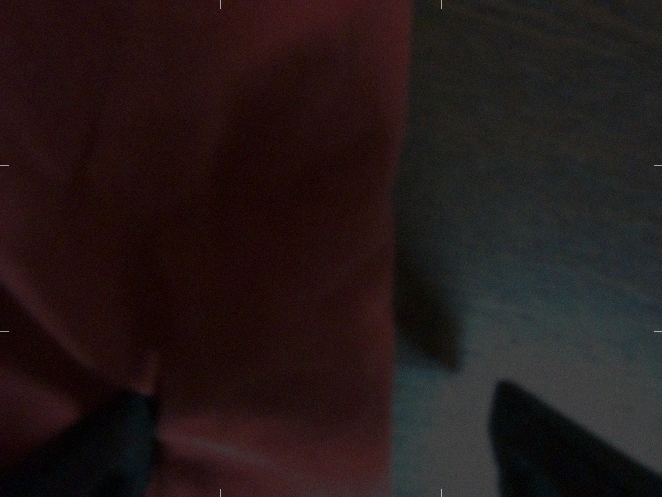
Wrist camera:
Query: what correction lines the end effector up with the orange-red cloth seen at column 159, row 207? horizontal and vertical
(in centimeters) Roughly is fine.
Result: 3cm left; 4cm up
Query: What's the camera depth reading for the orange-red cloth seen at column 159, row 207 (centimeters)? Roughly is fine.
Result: 8cm
